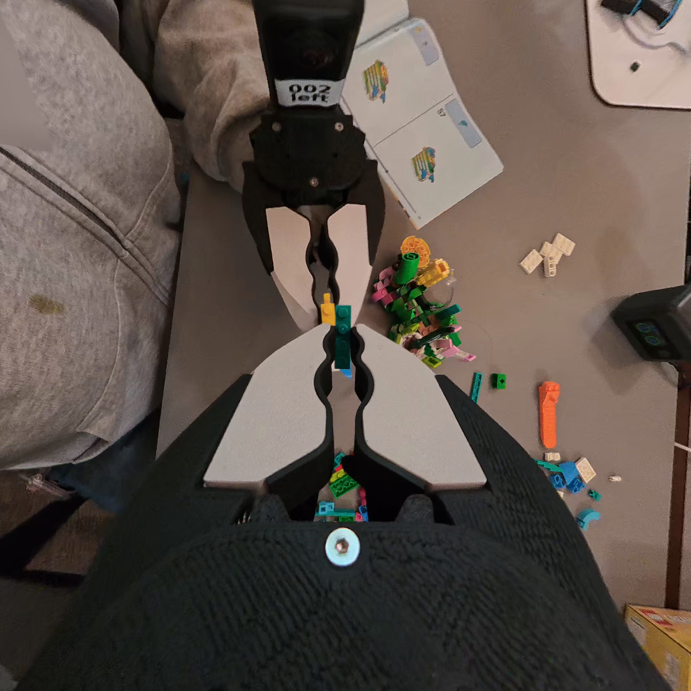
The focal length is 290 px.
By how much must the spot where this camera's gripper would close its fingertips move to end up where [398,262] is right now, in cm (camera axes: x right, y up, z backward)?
(5.1, 7.2, -13.5)

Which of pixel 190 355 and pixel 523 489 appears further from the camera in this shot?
pixel 190 355

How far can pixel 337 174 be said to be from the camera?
187 millimetres

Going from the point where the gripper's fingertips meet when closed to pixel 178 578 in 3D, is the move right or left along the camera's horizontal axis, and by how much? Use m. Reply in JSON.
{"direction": "left", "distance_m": 0.026}

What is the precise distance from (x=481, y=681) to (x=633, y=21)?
2.038ft

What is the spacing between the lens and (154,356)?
0.966 feet

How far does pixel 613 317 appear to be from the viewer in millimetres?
340

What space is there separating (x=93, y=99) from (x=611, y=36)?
21.49 inches

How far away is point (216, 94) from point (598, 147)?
1.382 feet

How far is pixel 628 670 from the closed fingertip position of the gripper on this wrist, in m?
0.124

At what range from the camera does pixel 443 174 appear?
31.8 cm

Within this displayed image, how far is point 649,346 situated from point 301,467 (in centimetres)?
43.8

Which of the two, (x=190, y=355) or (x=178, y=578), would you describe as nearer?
(x=178, y=578)

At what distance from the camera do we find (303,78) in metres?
0.153

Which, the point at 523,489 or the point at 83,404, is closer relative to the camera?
the point at 523,489

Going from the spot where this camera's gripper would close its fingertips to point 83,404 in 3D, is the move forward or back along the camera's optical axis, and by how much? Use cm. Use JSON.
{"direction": "forward", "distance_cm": 4.7}

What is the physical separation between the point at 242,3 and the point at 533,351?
41.2 cm

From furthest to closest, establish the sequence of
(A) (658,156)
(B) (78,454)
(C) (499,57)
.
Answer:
(A) (658,156)
(C) (499,57)
(B) (78,454)

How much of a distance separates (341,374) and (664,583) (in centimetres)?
46.2

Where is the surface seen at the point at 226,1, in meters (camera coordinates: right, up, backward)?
(-0.090, 0.260, -0.220)

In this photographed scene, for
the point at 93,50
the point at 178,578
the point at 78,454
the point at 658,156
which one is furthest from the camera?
the point at 658,156

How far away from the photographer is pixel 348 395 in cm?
29.8

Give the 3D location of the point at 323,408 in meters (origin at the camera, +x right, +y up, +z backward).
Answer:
(-0.006, -0.018, -0.082)

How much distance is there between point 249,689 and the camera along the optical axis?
0.037 metres

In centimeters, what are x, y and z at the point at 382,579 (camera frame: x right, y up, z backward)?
(0.6, -3.7, -4.6)

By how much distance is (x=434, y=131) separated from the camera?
1.037 ft

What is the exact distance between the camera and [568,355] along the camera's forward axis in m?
0.334
